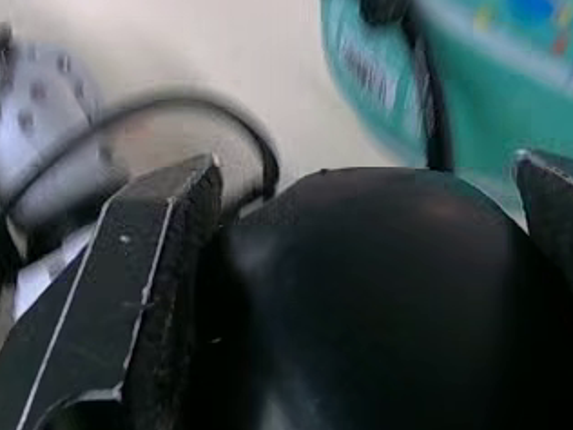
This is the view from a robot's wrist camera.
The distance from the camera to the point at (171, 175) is 8.9 centimeters.
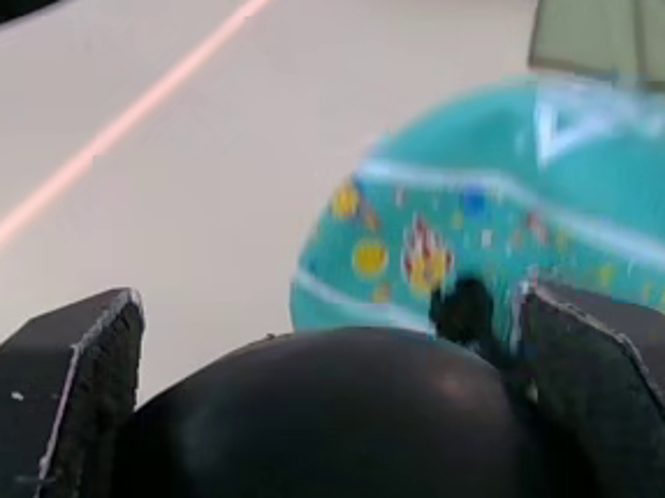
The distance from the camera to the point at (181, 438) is 7.9 centimeters.
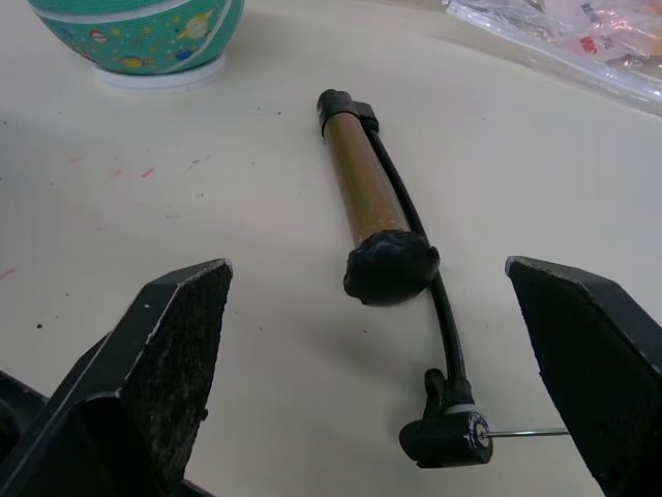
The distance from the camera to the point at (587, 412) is 7.1 centimeters.
